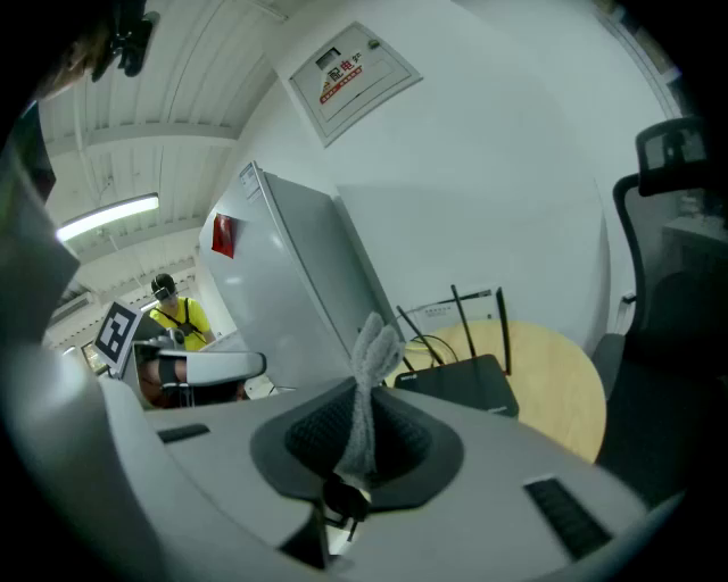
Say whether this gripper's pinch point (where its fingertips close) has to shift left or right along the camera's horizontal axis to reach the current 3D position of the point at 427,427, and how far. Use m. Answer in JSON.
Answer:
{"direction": "right", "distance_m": 0.031}

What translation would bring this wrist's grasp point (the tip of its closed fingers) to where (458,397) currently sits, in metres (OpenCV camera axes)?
(0.194, 0.161, 0.172)

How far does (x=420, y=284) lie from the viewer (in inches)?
26.07

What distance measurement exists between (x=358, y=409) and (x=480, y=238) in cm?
62.0

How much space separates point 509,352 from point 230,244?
34.70 inches

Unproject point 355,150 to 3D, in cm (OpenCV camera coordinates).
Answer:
(-3.3, -56.0, 58.7)

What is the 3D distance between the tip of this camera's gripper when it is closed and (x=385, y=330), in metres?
0.034

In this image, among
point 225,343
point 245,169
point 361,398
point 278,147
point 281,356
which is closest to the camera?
point 361,398

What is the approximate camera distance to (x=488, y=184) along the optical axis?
43.0 centimetres

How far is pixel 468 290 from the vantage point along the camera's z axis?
0.579m

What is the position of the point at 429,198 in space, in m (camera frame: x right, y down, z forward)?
(0.229, -0.314, 0.537)

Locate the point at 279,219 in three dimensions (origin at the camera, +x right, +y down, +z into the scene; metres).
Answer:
(-0.263, -0.214, 0.484)

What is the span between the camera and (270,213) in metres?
0.461

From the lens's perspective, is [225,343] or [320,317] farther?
[225,343]

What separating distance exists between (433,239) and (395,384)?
1.608 feet

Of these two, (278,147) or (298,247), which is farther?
(278,147)

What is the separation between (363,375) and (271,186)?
638 mm

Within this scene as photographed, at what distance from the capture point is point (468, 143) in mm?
408

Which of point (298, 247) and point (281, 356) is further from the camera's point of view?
point (281, 356)

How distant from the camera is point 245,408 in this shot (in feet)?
0.172

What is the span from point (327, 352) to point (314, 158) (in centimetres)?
101.5

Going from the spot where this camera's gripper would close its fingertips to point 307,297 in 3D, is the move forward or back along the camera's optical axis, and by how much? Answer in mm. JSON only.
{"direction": "forward", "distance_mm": 397}

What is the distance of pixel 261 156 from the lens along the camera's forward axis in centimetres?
103.2

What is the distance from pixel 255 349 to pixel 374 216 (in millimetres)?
796

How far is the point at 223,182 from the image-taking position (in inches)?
57.57

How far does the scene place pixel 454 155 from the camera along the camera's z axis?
444 mm

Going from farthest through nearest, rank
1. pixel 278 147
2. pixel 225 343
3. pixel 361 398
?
pixel 278 147, pixel 225 343, pixel 361 398
